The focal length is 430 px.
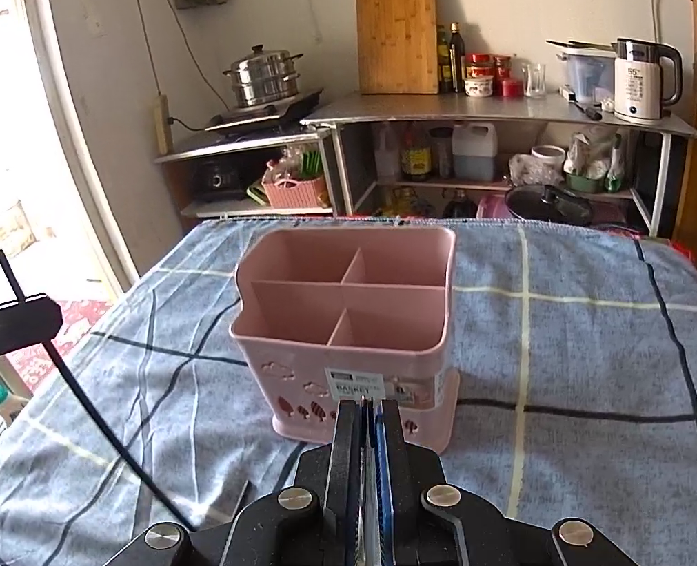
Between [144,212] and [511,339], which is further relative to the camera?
[144,212]

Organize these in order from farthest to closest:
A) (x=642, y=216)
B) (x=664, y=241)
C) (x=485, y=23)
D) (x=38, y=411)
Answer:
(x=485, y=23) > (x=642, y=216) > (x=664, y=241) > (x=38, y=411)

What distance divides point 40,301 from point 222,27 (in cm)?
188.0

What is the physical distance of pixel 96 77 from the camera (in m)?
1.170

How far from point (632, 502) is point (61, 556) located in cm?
45.1

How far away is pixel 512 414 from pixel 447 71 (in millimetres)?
1414

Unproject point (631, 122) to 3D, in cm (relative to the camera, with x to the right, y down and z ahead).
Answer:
(75.0, -44.6, 89.5)

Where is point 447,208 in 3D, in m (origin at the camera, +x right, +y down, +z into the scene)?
(0.400, -0.306, 1.675)

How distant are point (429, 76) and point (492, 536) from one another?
157.1 cm

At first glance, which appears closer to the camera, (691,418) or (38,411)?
(691,418)

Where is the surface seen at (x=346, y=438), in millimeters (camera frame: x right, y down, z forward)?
(-1, 38, 99)

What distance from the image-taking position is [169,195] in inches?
62.52

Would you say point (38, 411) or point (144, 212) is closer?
point (38, 411)

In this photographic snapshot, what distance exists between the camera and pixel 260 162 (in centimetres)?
152.9

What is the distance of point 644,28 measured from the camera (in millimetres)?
1034

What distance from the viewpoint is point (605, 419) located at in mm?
281

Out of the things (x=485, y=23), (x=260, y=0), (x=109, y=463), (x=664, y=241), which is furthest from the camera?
(x=260, y=0)

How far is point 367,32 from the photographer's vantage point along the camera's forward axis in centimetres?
140.6

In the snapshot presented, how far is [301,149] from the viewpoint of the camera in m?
1.391

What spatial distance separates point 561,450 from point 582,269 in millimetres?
255

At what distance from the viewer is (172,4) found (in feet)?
4.476

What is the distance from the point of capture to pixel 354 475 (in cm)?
8.6

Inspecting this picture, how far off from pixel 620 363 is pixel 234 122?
4.477 ft
